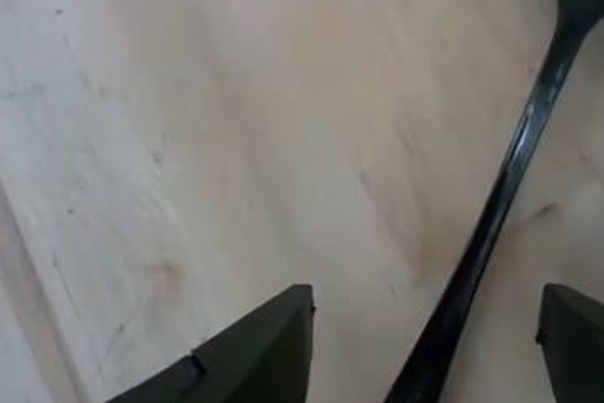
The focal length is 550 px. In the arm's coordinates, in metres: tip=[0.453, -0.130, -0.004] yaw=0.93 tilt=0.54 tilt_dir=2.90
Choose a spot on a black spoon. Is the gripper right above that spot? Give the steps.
Black spoon: at (503, 189)
Going straight down, the gripper lands at: (436, 305)
Offset right in the picture: about 0.015 m
Offset up in the picture: about 0.024 m
Picture right, in the arm's axes = (cos(yaw), sin(yaw)) = (cos(0.93), sin(0.93)) = (0.598, 0.802)
Picture up, in the arm's axes = (-sin(yaw), cos(yaw)) = (-0.802, 0.598)
Move = offset right * picture right + offset up * picture up = 0.015 * (0.598, 0.802) + 0.024 * (-0.802, 0.598) = (-0.010, 0.026) m
Target = tip + move = (0.453, -0.130) + (-0.010, 0.026) = (0.443, -0.104) m
Distance to move = sqrt((-0.010)^2 + 0.026^2) = 0.028 m
Lined up (within 0.02 m)? 0.028 >= 0.02, so no
